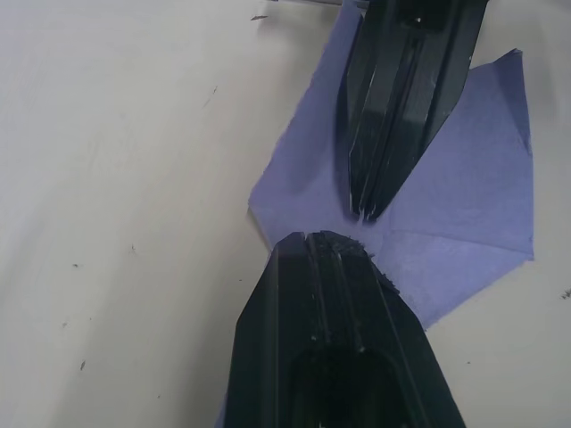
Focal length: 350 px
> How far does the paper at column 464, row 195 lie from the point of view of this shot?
10.6 centimeters
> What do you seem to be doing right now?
Handling or folding a purple sheet.
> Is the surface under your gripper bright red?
No, it's whitish.
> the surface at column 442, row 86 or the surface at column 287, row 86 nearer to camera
the surface at column 442, row 86
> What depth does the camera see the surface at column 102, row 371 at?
9.8 centimeters
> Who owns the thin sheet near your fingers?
Can't tell from a photo.
